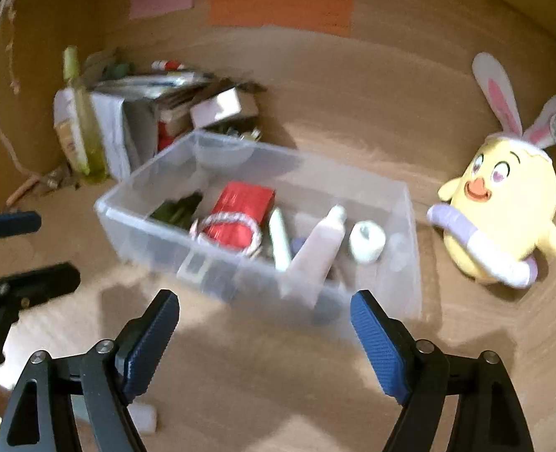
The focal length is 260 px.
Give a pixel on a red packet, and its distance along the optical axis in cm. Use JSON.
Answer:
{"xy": [244, 207], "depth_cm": 26.5}

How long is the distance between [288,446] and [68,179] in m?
0.456

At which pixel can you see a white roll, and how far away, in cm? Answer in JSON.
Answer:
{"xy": [367, 240], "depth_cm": 25.1}

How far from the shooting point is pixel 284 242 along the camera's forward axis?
245 mm

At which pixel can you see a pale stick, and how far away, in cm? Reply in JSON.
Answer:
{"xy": [279, 238], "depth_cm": 24.9}

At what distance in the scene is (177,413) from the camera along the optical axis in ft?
0.442

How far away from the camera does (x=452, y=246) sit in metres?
0.239

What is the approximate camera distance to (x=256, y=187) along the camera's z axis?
281 millimetres

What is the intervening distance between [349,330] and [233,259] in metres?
0.099

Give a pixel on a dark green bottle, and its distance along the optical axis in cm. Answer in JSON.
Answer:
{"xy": [178, 211], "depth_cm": 23.9}

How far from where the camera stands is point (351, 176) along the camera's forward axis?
0.259 metres

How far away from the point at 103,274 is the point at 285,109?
12.39 inches

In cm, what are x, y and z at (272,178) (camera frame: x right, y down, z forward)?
(-0.6, -5.4, 29.1)

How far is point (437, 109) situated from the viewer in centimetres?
26.5

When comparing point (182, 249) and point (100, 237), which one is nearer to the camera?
point (182, 249)

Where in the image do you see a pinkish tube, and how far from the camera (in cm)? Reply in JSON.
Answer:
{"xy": [319, 247], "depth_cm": 22.6}

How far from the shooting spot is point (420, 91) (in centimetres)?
26.0

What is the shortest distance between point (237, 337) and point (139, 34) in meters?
0.496

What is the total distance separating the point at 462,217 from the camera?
210 millimetres

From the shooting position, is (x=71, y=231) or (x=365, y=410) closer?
(x=365, y=410)

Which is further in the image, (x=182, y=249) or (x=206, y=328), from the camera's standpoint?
(x=206, y=328)

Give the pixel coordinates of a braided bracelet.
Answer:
[225, 227]

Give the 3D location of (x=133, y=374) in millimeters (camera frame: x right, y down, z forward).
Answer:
(-43, 45, 59)
